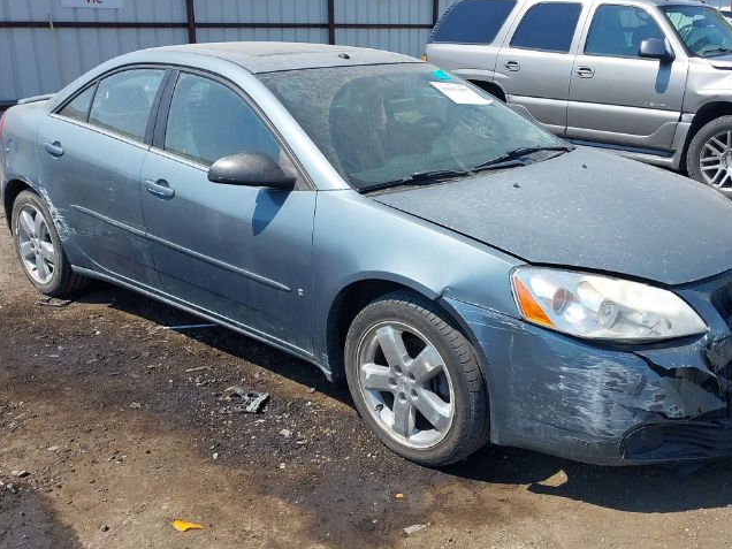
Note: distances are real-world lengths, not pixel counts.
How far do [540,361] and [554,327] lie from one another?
0.14 meters

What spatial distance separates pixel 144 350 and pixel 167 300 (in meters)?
0.39

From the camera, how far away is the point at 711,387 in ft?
9.50

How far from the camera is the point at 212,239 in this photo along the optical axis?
3931 millimetres

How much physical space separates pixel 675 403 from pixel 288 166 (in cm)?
194

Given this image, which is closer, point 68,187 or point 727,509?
point 727,509

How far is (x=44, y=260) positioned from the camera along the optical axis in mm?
5352

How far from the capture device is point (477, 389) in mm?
3076

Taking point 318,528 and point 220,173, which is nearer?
point 318,528

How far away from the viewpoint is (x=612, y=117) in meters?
8.21

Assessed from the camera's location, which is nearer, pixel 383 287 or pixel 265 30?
pixel 383 287

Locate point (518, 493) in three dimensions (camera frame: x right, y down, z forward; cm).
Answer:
(62, 89, 322)

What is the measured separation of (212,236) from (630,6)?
6.10 metres

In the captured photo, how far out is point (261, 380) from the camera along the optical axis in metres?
4.22

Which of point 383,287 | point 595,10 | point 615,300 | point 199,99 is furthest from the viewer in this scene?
point 595,10

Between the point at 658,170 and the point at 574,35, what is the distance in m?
4.73

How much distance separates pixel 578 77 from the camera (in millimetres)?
8357

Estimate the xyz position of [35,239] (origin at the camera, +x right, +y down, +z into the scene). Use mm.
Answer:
(-2162, -227, 5358)

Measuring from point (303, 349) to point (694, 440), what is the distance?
1751mm

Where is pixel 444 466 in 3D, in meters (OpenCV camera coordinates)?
(0.34, 0.82, 3.38)

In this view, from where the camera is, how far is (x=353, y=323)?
136 inches

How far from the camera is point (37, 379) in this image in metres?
4.32

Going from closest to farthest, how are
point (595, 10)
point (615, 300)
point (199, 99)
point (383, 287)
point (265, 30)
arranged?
1. point (615, 300)
2. point (383, 287)
3. point (199, 99)
4. point (595, 10)
5. point (265, 30)
